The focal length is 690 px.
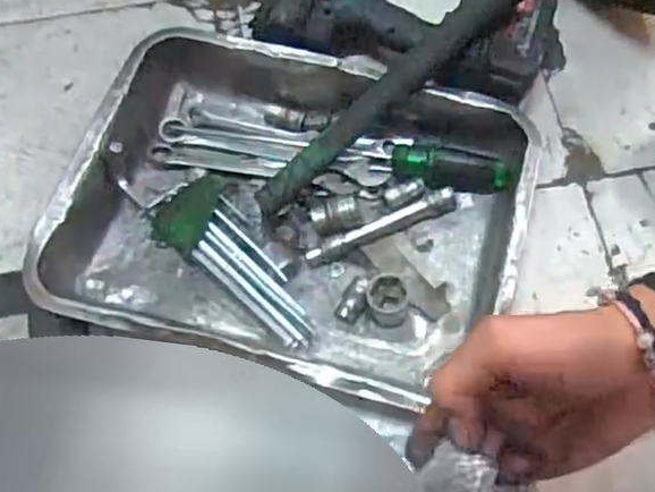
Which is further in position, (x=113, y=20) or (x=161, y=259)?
(x=113, y=20)

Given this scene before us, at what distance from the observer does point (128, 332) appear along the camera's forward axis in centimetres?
55.7

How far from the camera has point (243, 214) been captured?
24.17 inches

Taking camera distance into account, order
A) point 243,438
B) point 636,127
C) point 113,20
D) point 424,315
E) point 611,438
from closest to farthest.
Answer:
point 611,438 < point 243,438 < point 424,315 < point 636,127 < point 113,20

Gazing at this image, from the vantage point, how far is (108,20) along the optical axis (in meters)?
0.75

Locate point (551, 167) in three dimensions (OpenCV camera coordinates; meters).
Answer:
(0.218, -0.076, 0.657)

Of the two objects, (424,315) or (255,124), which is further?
(255,124)

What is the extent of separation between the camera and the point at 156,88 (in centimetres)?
67.3

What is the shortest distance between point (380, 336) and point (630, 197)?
10.87 inches

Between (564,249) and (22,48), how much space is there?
595 millimetres

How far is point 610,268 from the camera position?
2.021ft

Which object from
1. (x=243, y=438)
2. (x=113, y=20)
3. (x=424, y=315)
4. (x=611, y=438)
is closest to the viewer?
(x=611, y=438)

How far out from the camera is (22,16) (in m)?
0.76

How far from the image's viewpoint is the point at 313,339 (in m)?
0.60

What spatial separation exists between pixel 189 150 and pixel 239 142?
0.05 metres

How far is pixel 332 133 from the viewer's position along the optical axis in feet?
2.15

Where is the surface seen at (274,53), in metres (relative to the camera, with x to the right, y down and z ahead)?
(-0.050, -0.181, 0.650)

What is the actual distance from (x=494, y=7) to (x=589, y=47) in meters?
0.15

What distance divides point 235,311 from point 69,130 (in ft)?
0.87

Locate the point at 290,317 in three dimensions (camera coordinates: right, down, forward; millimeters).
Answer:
(-31, 61, 602)

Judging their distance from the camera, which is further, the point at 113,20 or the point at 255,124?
the point at 113,20

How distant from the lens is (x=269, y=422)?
52.8 centimetres

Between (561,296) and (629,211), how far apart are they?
0.11 metres
